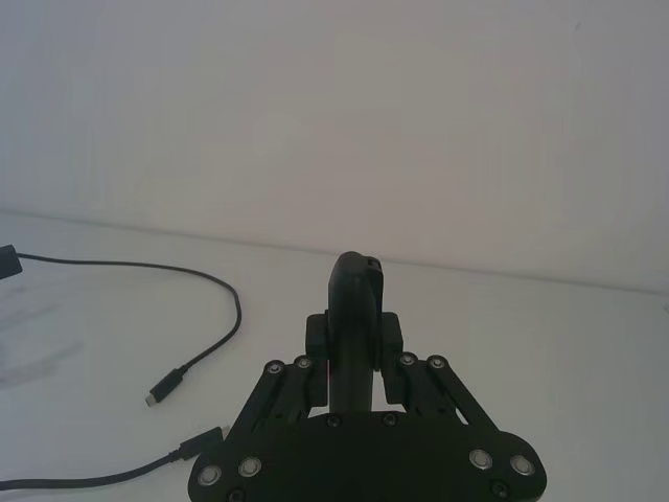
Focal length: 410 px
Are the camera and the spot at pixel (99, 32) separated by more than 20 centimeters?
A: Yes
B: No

A

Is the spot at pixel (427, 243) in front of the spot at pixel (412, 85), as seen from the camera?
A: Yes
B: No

B

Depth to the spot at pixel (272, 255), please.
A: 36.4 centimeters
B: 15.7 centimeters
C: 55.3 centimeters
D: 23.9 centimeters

C

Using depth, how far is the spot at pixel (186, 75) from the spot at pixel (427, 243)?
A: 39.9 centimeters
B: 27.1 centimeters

A

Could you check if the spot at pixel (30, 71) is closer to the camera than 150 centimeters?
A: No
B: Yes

B

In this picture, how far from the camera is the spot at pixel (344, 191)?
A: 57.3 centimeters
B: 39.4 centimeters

A

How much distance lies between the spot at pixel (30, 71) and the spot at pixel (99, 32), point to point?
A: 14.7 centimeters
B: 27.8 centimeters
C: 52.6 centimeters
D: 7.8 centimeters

A

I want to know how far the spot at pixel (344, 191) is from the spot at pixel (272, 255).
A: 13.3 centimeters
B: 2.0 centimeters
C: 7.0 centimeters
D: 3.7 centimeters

A

